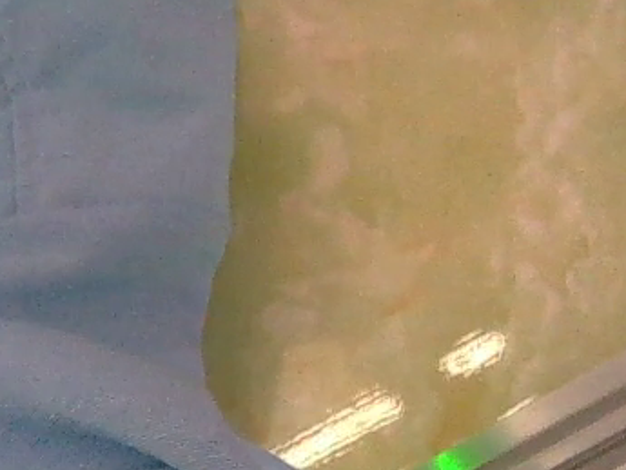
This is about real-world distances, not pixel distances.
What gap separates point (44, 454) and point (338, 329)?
0.13 meters

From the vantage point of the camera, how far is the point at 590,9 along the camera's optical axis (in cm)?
26.4

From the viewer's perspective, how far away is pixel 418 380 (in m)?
0.27

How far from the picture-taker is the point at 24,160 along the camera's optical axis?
241 mm

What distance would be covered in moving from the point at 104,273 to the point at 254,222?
0.193ft

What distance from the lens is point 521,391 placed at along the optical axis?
277 millimetres

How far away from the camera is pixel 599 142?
26.9 centimetres

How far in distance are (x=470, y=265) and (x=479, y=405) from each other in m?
0.06

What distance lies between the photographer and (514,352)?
0.28 m

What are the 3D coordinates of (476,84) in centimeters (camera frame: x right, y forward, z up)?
(5.8, 26.4, 5.4)

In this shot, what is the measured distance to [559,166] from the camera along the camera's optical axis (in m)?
0.27

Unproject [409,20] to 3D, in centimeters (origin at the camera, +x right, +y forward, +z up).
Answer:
(3.4, 26.0, 7.6)

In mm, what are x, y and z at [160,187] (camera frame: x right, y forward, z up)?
(-53, 245, 16)

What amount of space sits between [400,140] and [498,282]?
0.213 feet

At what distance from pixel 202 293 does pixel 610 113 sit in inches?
6.39

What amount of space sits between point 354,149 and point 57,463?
154mm

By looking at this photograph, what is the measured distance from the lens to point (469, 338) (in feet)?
0.90

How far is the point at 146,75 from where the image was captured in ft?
0.81
